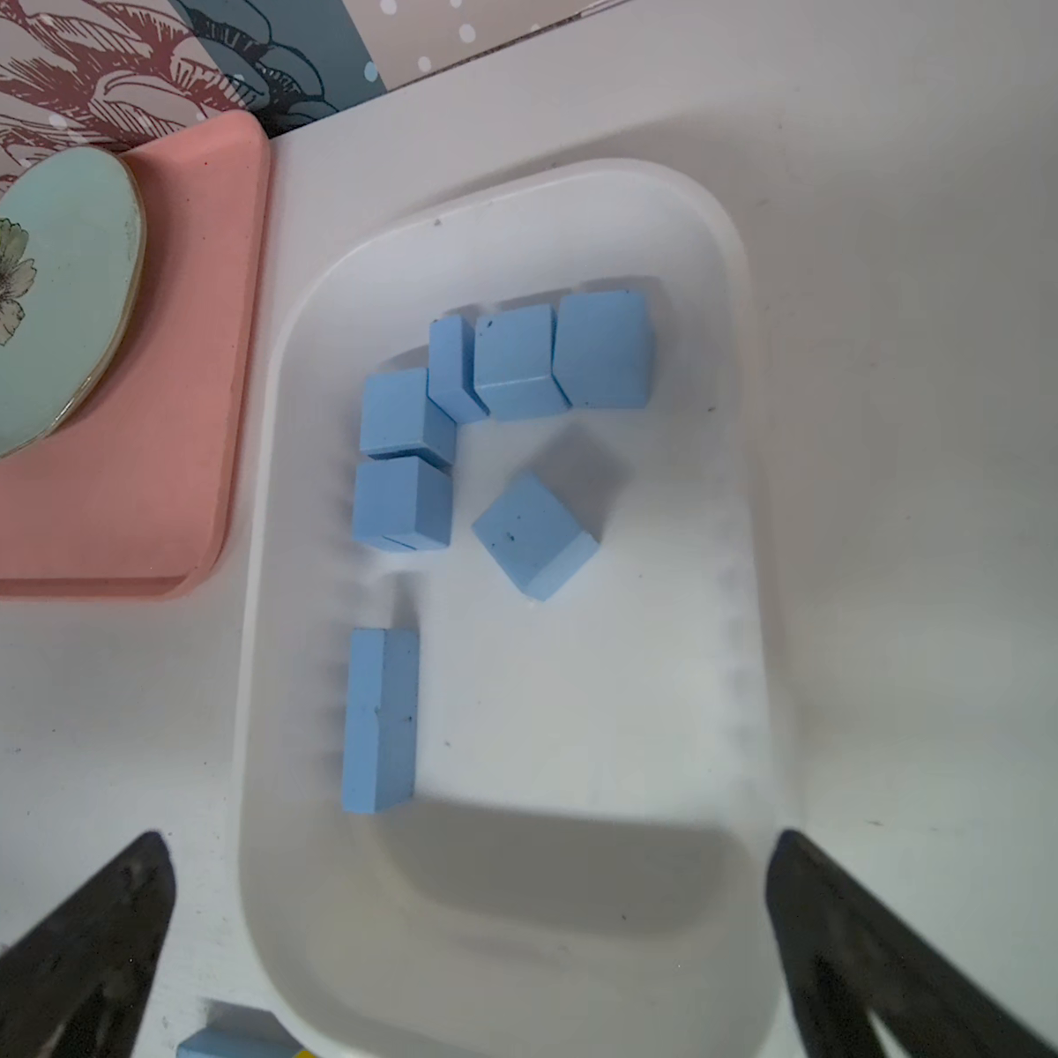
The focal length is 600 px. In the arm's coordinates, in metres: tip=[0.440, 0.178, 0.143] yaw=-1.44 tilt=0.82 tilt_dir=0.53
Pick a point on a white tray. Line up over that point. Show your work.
White tray: pixel (537, 912)
Where the gripper would land: (612, 779)
Gap right in the image ≈ -0.029 m
Gap up in the image ≈ -0.042 m
Image right, in the arm's axes = (cos(yaw), sin(yaw)) = (cos(-1.44), sin(-1.44)) = (0.130, -0.991)
Image up, in the arm's axes = (-sin(yaw), cos(yaw)) = (0.991, 0.130)
Move = gap right × image right + gap up × image up = -0.029 × (0.130, -0.991) + (-0.042) × (0.991, 0.130) = (-0.045, 0.023) m
Goal = tip + move = (0.440, 0.178) + (-0.045, 0.023) = (0.395, 0.201) m
Distance to move = √((-0.045)² + 0.023²) = 0.051 m
Lined up to begin with (within 0.02 m)? 0.051 ≥ 0.02, so no
